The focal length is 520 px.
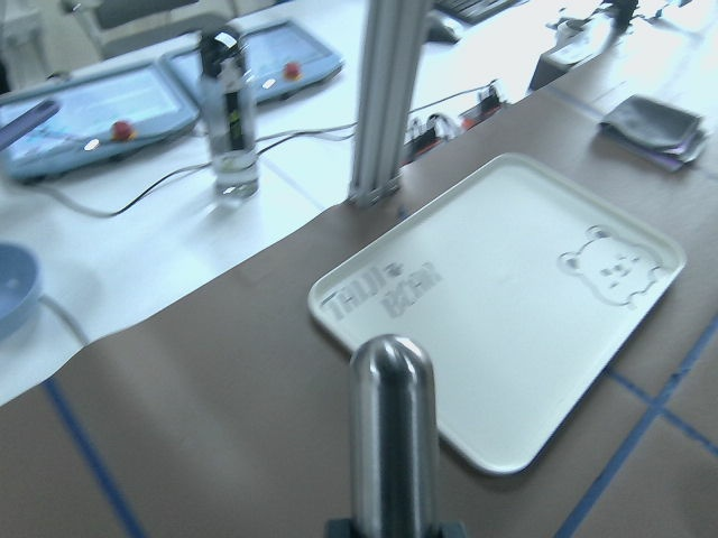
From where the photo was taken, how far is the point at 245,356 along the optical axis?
1.482 ft

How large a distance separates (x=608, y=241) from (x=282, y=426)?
1.250 ft

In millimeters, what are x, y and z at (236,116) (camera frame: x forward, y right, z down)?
(670, -158, -201)

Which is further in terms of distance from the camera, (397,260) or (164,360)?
(397,260)

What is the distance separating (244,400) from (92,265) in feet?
1.182

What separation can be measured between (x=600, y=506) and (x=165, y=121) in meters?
0.786

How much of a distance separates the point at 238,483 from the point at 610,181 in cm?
51.5

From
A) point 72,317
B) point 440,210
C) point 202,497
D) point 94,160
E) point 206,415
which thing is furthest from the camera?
point 94,160

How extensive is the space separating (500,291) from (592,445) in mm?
156

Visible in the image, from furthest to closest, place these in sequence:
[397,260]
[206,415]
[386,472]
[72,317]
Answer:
[72,317]
[397,260]
[206,415]
[386,472]

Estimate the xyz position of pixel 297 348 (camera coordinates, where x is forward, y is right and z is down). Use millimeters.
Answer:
(459, -54, 67)

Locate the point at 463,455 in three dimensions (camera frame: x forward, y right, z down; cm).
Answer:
(41.2, 8.2, 14.5)

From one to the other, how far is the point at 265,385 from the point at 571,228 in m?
0.357

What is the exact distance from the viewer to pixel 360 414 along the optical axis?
0.135 metres

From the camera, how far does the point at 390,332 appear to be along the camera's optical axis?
47.5 centimetres

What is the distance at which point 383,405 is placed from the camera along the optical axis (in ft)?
0.430

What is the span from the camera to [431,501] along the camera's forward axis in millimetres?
131

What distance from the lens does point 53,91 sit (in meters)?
0.870

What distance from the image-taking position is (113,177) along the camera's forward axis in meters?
0.771

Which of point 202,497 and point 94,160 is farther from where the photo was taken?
point 94,160

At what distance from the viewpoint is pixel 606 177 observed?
0.615 metres

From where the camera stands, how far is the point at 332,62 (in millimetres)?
963

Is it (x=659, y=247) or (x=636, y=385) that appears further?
(x=659, y=247)
